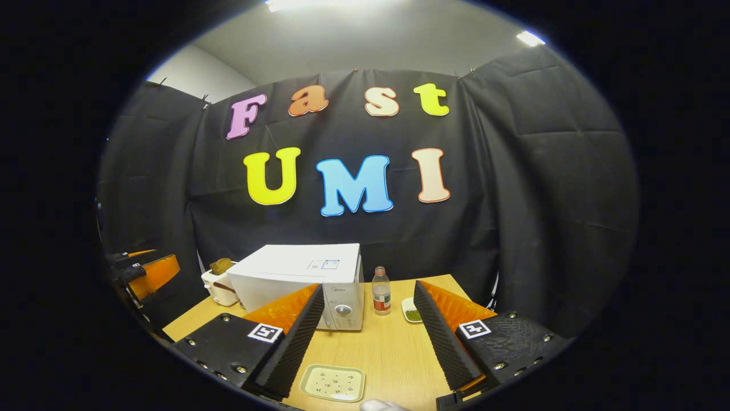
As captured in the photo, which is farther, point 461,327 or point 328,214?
point 328,214

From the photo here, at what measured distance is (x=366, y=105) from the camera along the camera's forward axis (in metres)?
0.838

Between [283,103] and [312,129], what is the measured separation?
0.311 meters

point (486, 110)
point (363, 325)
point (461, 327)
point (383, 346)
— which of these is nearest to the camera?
point (461, 327)

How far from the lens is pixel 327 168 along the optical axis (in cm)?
84.4

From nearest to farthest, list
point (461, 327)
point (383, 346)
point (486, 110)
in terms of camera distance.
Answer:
point (461, 327) → point (383, 346) → point (486, 110)

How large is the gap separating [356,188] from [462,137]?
67.2cm

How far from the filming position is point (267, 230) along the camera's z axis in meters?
0.852

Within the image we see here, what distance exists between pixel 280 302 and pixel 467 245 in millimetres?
944

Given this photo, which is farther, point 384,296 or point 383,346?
point 384,296

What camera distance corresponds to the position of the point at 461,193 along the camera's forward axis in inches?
33.30

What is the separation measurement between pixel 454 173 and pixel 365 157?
462 mm

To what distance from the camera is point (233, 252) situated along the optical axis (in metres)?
0.829

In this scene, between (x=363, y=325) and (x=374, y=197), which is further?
(x=374, y=197)

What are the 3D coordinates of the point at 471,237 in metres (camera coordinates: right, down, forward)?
(0.543, 0.161, 0.824)

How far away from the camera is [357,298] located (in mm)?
430

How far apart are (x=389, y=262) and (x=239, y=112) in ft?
4.403

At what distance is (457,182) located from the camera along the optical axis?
845 millimetres

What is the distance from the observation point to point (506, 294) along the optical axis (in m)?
0.612

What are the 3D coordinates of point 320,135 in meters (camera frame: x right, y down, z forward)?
(-0.234, -0.430, 0.835)

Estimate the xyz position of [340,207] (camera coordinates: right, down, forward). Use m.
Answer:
(-0.122, -0.014, 0.857)

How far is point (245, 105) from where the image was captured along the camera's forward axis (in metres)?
0.776

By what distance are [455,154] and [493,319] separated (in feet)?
3.165
